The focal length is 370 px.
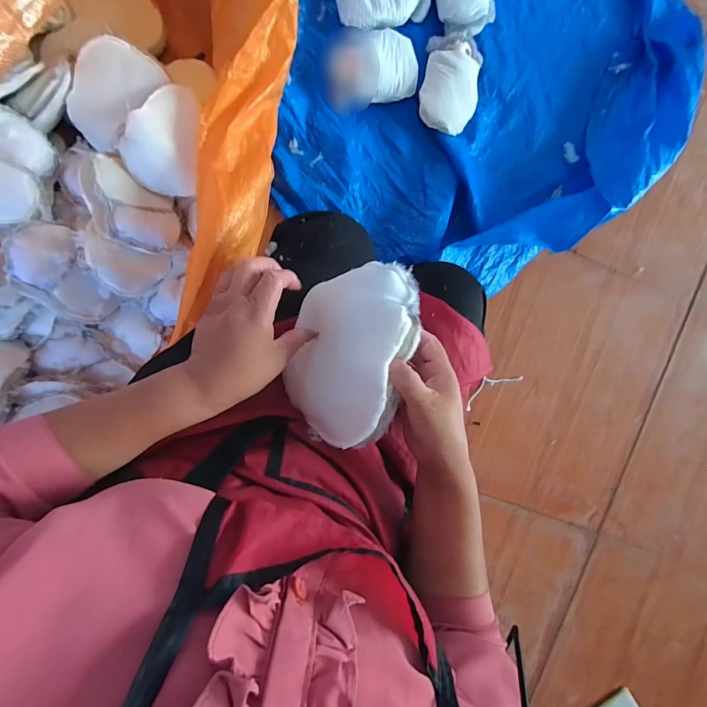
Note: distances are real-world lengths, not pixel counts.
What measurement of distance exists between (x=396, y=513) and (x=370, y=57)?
2.684 feet

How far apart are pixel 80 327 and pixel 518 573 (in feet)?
3.460

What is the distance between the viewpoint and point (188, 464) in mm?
327

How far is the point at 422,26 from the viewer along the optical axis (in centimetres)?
75.0

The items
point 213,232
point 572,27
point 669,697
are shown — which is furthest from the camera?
point 669,697

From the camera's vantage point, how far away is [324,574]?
9.68 inches

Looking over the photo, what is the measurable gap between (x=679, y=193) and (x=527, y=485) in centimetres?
75.2

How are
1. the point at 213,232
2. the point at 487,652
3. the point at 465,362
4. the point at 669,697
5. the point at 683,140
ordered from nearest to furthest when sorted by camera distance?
the point at 487,652 < the point at 465,362 < the point at 213,232 < the point at 683,140 < the point at 669,697

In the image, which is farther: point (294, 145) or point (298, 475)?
point (294, 145)

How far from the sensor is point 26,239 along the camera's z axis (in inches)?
22.90

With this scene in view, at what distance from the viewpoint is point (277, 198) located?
763mm

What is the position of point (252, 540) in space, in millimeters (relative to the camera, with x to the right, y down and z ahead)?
(-63, 117, 228)

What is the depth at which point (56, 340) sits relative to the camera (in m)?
0.641

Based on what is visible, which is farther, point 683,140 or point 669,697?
point 669,697

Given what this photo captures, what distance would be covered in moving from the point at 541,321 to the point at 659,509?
0.540 metres

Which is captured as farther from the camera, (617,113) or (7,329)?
(617,113)

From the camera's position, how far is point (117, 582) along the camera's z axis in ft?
0.615

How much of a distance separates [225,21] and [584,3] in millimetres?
748

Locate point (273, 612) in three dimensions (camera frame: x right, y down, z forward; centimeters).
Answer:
(-4.5, 14.6, 20.5)

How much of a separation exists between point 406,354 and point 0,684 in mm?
302

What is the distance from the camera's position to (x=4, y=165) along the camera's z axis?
22.49 inches

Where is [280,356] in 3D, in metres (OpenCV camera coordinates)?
(-0.068, 0.003, 0.339)

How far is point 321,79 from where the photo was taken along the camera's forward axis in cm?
76.0
